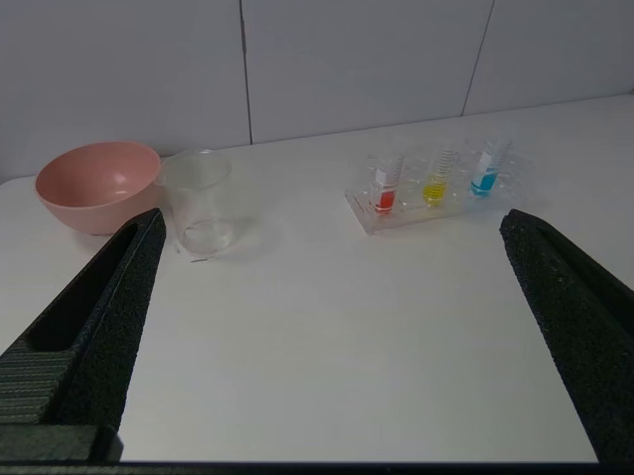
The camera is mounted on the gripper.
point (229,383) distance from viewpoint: 0.395 m
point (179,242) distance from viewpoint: 0.524 m
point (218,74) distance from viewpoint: 0.615 m
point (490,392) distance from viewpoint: 0.400 m
